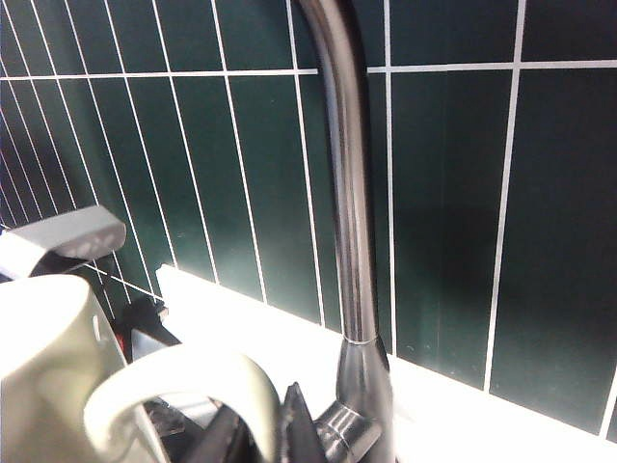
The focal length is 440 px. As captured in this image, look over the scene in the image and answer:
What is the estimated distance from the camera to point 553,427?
1.017 feet

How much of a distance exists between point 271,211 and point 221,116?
0.335 feet

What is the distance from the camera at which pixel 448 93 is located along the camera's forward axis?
27.0 cm

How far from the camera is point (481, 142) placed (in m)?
0.270

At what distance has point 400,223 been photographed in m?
0.331

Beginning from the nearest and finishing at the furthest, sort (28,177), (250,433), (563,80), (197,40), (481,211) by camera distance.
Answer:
(250,433) → (563,80) → (481,211) → (197,40) → (28,177)

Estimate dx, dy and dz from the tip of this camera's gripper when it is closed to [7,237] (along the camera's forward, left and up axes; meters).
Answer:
(0.135, 0.152, 0.033)

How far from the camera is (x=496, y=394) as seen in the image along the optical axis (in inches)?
13.31

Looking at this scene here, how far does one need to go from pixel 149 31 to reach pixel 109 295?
485 millimetres

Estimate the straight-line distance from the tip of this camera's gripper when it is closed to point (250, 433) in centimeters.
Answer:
1.1

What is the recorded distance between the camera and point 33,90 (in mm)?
638

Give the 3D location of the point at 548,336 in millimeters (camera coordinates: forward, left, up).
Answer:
(291, -155, -70)

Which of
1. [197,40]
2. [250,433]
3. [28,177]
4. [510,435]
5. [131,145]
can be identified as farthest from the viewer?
[28,177]

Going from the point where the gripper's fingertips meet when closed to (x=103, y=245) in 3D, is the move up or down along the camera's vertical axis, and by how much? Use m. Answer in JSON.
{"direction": "up", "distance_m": 0.027}

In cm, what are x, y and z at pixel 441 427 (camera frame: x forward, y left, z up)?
(37.2, -10.7, -16.7)

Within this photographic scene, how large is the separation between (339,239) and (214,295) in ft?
1.060

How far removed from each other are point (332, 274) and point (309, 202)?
7.3 centimetres

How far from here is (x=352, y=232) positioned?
0.257m

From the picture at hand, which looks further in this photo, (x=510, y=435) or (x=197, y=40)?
(x=197, y=40)

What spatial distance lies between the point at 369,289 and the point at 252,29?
0.757ft

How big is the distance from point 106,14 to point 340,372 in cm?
43.5

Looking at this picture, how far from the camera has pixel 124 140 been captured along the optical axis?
54.3 cm

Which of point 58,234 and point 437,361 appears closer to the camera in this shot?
point 58,234

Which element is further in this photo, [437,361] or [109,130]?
[109,130]

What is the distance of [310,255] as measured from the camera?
0.418m

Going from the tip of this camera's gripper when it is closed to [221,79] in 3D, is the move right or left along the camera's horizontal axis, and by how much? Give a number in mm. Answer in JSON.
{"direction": "left", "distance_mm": 75}

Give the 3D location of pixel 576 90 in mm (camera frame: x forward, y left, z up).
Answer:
(229, -137, 73)
